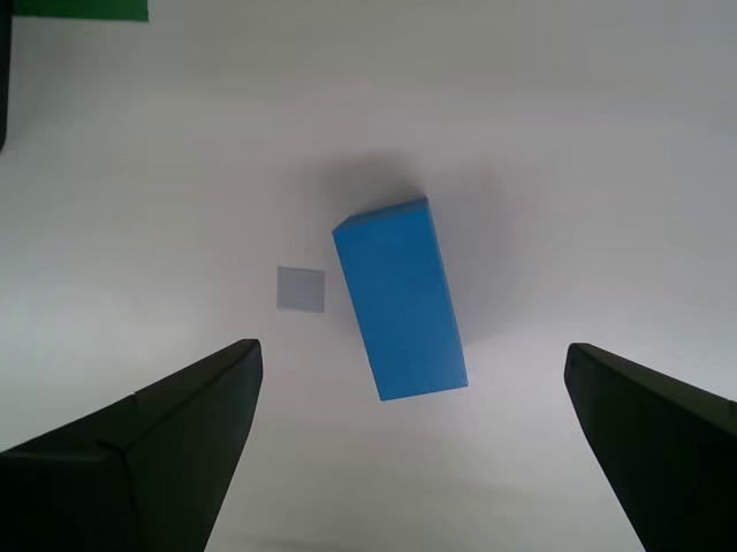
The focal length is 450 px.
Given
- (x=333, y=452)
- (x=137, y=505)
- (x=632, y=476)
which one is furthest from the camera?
(x=333, y=452)

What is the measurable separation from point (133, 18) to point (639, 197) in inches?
9.47

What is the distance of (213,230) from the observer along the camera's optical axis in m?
0.224

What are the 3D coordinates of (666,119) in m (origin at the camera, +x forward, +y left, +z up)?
(0.186, -0.123, 0.067)

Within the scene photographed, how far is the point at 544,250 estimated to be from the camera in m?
0.208

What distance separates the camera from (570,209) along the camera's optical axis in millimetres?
201

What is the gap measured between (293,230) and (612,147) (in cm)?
15.0

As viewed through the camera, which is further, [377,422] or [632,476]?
[377,422]

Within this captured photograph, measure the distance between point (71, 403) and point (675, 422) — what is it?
307mm

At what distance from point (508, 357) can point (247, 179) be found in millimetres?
156

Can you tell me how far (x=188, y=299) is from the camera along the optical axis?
9.32 inches

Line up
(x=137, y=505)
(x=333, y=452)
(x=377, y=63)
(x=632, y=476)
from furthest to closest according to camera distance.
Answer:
(x=333, y=452) > (x=377, y=63) > (x=632, y=476) > (x=137, y=505)

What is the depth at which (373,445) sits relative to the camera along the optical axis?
250 millimetres

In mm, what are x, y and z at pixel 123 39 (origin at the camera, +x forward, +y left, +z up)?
(202, 115, 109)

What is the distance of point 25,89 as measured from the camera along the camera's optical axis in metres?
0.213

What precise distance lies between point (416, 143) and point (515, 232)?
6.2cm

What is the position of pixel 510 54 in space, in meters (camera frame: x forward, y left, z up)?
(0.186, -0.057, 0.094)

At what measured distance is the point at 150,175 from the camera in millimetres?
219

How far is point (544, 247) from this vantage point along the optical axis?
0.681 ft

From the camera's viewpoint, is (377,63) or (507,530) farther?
(507,530)

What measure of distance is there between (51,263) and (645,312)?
0.307 metres

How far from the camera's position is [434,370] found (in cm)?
18.6

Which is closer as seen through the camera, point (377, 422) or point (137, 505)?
point (137, 505)
